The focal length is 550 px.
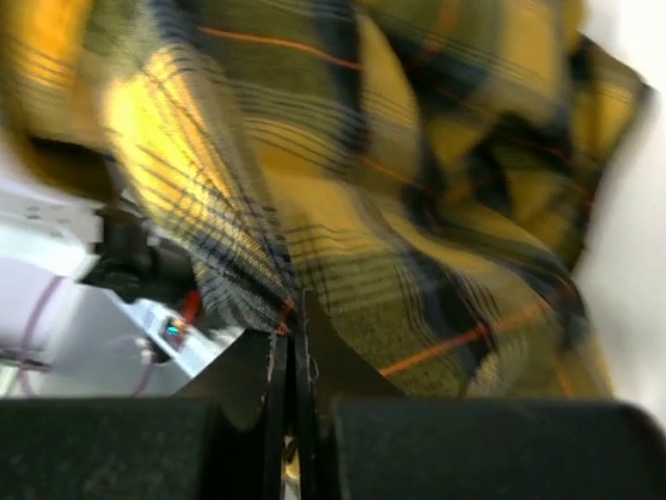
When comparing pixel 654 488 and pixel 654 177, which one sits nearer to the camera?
pixel 654 488

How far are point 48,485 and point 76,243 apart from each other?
1.805 ft

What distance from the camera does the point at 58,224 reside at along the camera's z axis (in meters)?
0.521

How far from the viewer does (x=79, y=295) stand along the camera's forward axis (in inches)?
33.65

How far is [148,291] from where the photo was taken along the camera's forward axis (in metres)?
0.610

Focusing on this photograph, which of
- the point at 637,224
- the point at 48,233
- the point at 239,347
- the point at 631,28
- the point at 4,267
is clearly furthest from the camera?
the point at 4,267

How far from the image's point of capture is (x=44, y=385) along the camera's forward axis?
2.754 ft

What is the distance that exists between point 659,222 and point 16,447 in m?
0.417

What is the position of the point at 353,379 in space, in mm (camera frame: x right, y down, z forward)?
(3, 21, 89)

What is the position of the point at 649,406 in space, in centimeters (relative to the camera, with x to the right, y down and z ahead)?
(19.3, 9.5, 34.9)

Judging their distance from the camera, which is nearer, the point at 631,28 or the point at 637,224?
the point at 637,224

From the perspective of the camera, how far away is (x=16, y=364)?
0.825m

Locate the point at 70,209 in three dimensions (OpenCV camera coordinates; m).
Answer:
(-0.266, -0.040, 0.540)

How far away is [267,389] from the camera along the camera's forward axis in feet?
0.275

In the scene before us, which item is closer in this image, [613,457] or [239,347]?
[613,457]

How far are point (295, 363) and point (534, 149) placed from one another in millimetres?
303

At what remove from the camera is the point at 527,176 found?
0.362 metres

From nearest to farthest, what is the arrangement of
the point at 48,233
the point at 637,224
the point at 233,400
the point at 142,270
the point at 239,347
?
the point at 233,400 < the point at 239,347 < the point at 637,224 < the point at 48,233 < the point at 142,270

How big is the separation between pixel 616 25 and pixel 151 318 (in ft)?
1.956

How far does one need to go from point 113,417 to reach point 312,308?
96mm

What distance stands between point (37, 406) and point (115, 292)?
602 millimetres

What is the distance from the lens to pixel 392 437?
3.4cm

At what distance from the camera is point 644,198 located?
38.5cm
